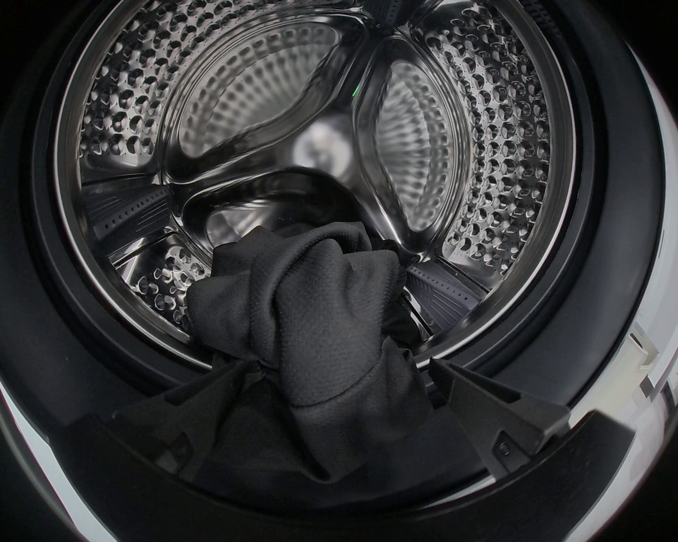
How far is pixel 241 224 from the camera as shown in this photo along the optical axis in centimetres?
25.9

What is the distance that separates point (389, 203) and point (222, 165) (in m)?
0.246

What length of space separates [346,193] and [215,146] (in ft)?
0.661

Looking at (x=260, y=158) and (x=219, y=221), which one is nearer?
(x=260, y=158)

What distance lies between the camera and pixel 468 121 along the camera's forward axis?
8.14 inches

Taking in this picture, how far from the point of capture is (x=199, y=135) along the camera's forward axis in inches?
7.52

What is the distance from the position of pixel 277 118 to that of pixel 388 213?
0.206 m

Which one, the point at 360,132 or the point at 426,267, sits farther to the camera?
the point at 426,267

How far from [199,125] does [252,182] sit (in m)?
0.139

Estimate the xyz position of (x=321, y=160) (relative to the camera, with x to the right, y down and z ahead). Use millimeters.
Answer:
(-20, -134, 202)

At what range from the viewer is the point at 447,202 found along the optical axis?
0.967 ft

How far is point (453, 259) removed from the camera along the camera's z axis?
272 millimetres

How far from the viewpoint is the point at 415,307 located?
26.5 cm

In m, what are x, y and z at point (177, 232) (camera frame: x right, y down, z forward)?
(-0.249, -0.059, 0.224)

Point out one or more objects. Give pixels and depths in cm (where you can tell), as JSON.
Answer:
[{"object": "crumpled black garment", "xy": [317, 317]}, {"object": "drum", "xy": [423, 140], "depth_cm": 24.9}]

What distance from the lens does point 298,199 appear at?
237 mm

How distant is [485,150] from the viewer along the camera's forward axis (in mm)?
202
